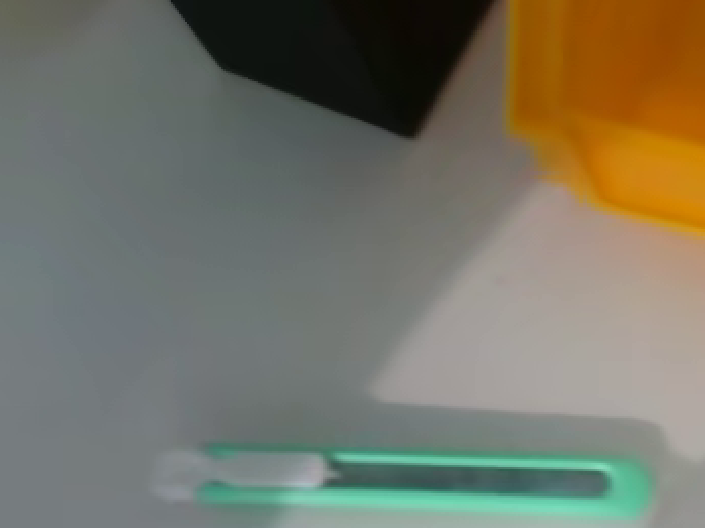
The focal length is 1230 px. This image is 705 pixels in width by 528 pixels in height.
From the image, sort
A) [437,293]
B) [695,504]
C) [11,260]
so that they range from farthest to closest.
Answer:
[11,260]
[437,293]
[695,504]

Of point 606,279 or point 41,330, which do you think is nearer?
point 606,279

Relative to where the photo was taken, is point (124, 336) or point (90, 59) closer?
point (124, 336)

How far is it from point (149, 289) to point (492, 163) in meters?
0.105

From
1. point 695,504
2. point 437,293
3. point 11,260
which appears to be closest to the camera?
point 695,504

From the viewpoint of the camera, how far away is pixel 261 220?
0.361 meters

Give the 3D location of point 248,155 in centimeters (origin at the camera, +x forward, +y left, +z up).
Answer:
(37.2, 3.1, 3.2)

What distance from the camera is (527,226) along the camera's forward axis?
0.336 metres

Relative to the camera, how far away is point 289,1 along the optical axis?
0.308 m

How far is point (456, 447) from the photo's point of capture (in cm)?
31.7

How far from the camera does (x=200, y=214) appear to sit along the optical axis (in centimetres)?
36.8

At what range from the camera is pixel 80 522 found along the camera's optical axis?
1.109 ft

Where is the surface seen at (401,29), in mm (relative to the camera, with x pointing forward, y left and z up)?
(327, -13, 62)

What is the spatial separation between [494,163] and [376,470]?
9.4 cm

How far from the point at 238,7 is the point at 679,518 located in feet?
0.568

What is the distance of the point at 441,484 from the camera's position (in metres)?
0.305

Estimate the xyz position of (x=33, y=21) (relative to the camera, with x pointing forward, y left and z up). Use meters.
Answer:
(0.418, 0.104, 0.079)

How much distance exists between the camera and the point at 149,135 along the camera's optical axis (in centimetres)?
38.5

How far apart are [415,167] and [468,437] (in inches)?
3.25

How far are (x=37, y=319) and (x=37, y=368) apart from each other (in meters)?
0.015

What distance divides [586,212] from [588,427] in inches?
2.40

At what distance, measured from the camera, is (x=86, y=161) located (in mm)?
388
